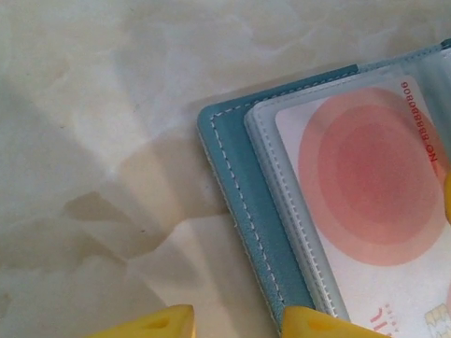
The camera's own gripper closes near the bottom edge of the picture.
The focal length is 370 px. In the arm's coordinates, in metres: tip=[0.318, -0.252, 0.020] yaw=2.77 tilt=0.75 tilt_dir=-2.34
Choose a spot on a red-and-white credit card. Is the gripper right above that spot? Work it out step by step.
Red-and-white credit card: pixel (373, 197)
Where the gripper would land: (231, 321)
Error right in the image ≈ 0.039 m
Error up in the image ≈ 0.035 m
Image right, in the arm's axes = (cos(yaw), sin(yaw)) = (cos(2.77), sin(2.77)) = (-0.932, 0.363)
Image up, in the arm's axes = (-sin(yaw), cos(yaw)) = (-0.363, -0.932)
Move = error right × image right + error up × image up = 0.039 × (-0.932, 0.363) + 0.035 × (-0.363, -0.932) = (-0.049, -0.018) m
New position = tip + move = (0.318, -0.252) + (-0.049, -0.018) = (0.269, -0.270) m
Distance to move = √((-0.049)² + (-0.018)²) = 0.052 m
Lined up (within 0.02 m)? 0.052 ≥ 0.02, so no
